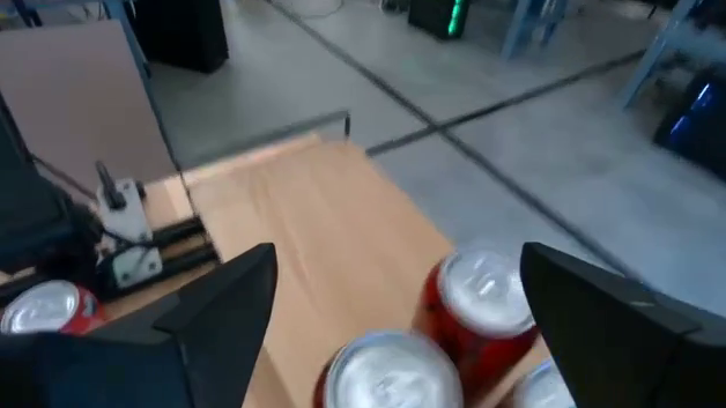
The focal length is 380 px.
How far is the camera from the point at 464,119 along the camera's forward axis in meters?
2.297

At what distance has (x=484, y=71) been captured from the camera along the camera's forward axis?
2.762 meters

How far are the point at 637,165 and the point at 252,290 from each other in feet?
8.503

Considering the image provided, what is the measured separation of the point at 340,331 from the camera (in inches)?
11.58

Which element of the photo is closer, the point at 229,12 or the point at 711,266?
the point at 711,266

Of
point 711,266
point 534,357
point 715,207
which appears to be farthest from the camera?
point 715,207

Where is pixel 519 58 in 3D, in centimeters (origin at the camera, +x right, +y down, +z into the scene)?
(124.3, -115.6, 295.1)

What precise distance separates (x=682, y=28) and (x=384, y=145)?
6.336 ft

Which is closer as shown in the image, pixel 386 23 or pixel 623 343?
pixel 623 343

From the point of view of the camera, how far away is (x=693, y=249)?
1.703 metres

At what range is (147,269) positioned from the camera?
1.523 feet

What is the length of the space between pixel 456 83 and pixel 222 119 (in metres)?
1.556

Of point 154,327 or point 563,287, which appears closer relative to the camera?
point 154,327

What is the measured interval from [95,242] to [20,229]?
69 millimetres

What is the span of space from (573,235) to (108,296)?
177.0cm

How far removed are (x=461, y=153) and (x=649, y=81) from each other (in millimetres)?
1881

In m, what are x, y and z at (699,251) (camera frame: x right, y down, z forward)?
(1.541, 0.216, 1.694)

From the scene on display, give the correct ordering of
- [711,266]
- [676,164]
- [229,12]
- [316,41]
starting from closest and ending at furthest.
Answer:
[711,266] → [676,164] → [316,41] → [229,12]

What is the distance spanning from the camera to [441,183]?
184.7 cm

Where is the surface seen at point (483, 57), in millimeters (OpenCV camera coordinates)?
(948, -1152, 2921)

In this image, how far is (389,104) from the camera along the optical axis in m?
2.330

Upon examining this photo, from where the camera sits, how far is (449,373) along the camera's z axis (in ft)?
0.512

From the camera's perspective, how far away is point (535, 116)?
2.400 metres
